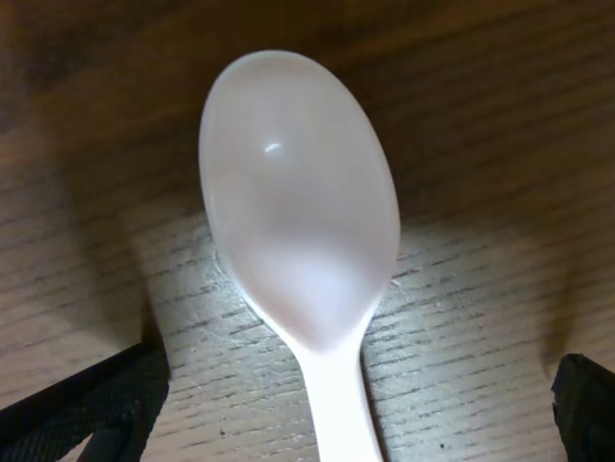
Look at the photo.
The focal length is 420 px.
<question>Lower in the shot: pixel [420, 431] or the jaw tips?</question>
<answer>pixel [420, 431]</answer>
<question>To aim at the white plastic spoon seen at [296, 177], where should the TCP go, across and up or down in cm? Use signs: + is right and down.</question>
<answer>-1.0, -4.9</answer>
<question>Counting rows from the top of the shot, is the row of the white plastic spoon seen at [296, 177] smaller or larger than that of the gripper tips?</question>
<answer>smaller</answer>
